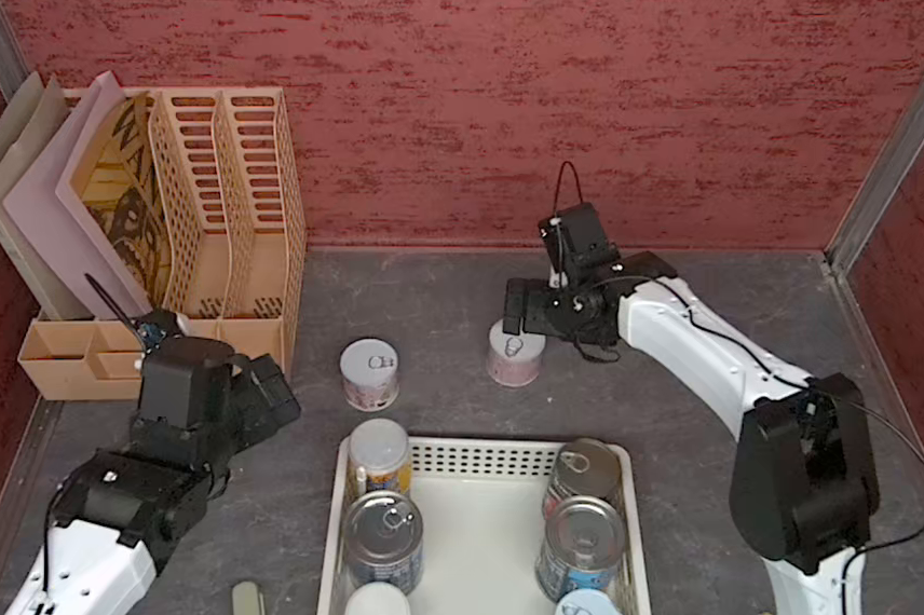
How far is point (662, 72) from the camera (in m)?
1.023
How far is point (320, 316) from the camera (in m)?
1.155
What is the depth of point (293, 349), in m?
1.108
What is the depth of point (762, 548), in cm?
60.3
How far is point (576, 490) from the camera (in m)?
0.855
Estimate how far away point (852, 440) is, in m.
0.581
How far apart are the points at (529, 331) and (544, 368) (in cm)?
19.6
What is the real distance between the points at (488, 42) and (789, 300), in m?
0.599
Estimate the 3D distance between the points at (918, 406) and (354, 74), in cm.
89.9
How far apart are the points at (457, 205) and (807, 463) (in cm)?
71.0
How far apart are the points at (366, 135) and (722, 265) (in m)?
0.582
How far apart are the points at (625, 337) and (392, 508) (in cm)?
31.0
